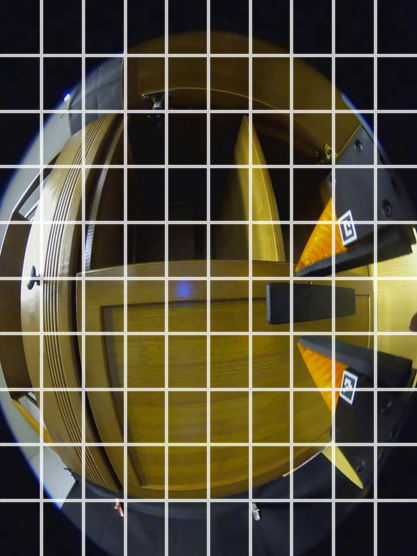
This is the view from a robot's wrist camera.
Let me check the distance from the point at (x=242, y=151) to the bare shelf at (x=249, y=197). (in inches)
3.6 in
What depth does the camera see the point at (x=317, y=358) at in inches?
3.8 in
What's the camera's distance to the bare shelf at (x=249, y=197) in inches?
9.7 in
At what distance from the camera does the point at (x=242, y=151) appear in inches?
9.8 in
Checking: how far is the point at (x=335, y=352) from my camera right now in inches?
3.0 in
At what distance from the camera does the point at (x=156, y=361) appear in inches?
5.4 in
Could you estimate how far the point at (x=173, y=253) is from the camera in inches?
21.2 in
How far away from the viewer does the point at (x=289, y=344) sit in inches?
6.4 in
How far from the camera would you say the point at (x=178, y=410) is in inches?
5.2 in
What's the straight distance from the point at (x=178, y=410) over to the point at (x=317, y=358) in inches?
5.4 in
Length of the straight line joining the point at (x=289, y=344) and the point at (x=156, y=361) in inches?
5.8 in
